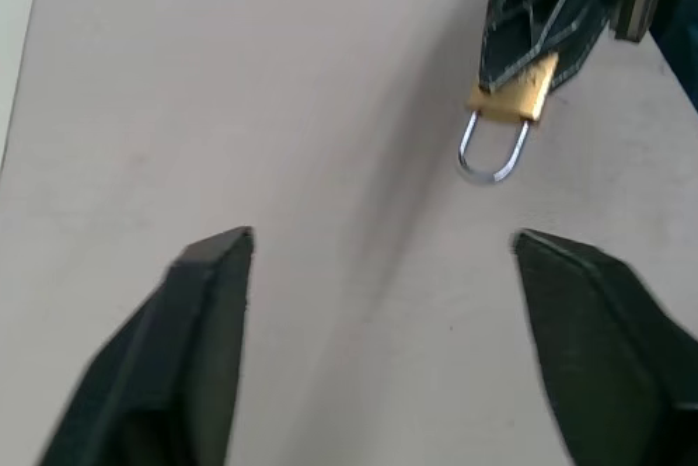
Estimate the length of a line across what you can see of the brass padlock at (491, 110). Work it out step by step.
Physical span: about 1.7 cm
Endpoints: (467, 103), (531, 123)
Span in pixels = sqrt((531 - 467)^2 + (123 - 103)^2) = 67 px
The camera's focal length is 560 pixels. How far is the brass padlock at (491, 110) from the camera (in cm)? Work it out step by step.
Depth = focal length * physical span / span in pixels = 560 * 1.7 / 67 = 14.2 cm
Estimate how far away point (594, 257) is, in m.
0.081
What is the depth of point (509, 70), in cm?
13.5
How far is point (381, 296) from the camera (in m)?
0.227
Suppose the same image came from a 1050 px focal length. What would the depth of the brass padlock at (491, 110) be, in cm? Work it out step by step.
Depth = focal length * physical span / span in pixels = 1050 * 1.7 / 67 = 26.6 cm
